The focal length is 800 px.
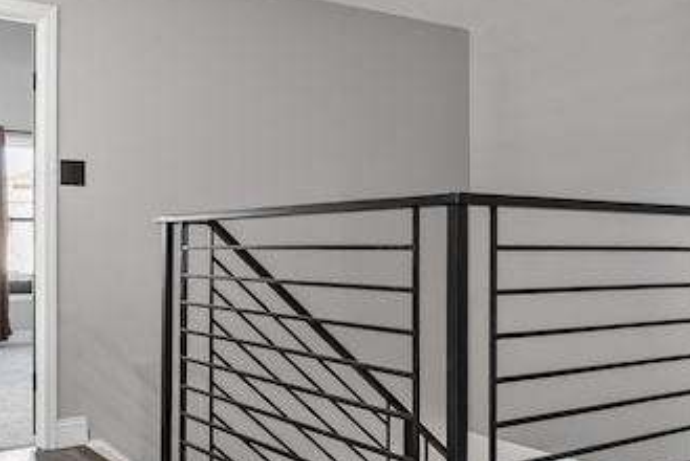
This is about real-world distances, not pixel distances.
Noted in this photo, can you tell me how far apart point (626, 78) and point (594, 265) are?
3.14 feet

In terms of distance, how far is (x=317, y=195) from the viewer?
4.40 metres

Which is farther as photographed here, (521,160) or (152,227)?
(521,160)

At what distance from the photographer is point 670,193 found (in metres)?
4.11

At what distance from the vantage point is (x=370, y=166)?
463cm

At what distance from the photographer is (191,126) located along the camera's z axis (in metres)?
3.88

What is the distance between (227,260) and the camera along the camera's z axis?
3952 mm

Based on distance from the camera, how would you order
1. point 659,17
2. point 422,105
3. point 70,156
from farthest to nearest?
1. point 422,105
2. point 659,17
3. point 70,156

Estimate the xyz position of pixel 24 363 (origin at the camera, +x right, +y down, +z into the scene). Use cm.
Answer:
(-253, 105, 601)

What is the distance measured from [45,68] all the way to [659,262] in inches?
118

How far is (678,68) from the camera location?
4075 millimetres

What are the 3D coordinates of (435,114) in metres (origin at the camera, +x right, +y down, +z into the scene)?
(0.52, -0.69, 4.95)

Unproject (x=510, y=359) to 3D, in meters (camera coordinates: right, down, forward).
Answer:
(0.95, 0.76, 4.85)

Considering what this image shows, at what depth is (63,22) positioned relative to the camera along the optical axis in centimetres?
345

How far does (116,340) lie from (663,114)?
2.82 m

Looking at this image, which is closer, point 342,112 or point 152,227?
point 152,227

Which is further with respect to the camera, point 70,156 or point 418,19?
point 418,19

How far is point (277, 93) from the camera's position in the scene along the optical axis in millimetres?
4235

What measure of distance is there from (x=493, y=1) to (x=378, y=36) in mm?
634

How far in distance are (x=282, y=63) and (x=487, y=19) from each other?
4.43 feet

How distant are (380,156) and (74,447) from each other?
2.35 metres

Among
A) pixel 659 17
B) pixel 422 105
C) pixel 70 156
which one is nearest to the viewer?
pixel 70 156

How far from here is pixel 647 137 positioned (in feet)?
13.8
